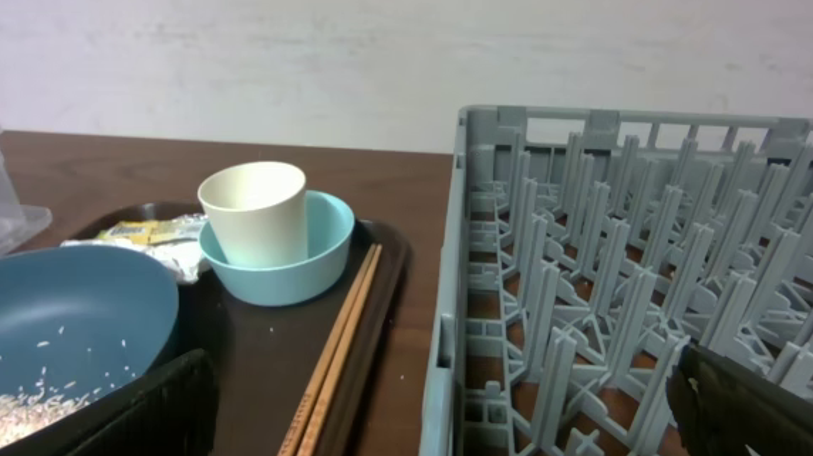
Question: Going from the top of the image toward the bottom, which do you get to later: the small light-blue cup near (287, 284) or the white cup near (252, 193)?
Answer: The small light-blue cup.

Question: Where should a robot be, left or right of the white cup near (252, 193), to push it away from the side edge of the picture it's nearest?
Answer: Left.

